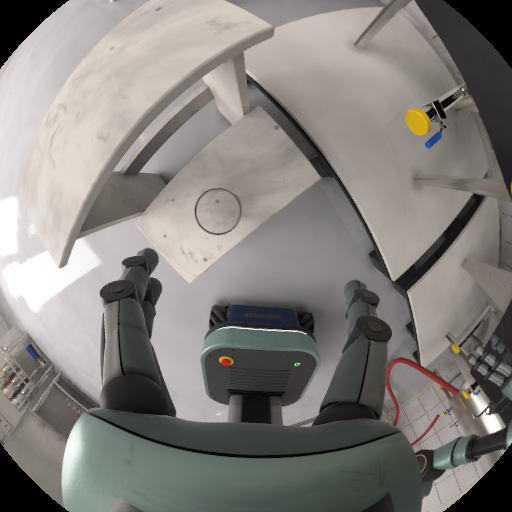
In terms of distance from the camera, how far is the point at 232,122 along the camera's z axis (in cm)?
49.6

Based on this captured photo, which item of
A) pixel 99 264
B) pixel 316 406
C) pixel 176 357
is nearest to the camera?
pixel 99 264

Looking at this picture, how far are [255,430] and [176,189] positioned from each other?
430 mm

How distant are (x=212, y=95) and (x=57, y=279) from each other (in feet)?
4.53

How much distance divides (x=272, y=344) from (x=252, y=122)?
0.59m

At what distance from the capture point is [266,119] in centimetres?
32.5

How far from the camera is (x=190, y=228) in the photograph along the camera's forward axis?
40.7cm

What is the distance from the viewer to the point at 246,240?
67.5 centimetres

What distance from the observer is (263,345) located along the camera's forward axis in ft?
1.76

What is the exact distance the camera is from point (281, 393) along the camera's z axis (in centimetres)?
62.5

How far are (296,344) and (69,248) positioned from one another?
0.61 meters

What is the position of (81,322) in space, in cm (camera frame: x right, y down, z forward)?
(-121.1, 46.1, 87.4)

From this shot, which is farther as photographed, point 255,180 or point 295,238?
point 295,238

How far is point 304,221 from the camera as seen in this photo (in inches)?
25.58

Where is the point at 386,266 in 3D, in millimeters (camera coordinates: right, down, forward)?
(460, 37, 564)

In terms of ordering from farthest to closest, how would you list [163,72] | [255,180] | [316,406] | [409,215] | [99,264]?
[316,406]
[99,264]
[409,215]
[255,180]
[163,72]

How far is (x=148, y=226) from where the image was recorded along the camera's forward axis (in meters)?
0.40

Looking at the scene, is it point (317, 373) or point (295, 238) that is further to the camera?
point (317, 373)

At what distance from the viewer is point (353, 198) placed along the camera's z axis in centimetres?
48.2

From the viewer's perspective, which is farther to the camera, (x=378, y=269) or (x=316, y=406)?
(x=316, y=406)

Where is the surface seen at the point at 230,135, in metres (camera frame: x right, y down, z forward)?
(-0.053, -0.248, 0.337)

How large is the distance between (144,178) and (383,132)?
2.428 ft

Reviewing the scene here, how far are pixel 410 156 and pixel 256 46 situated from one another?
0.58 m
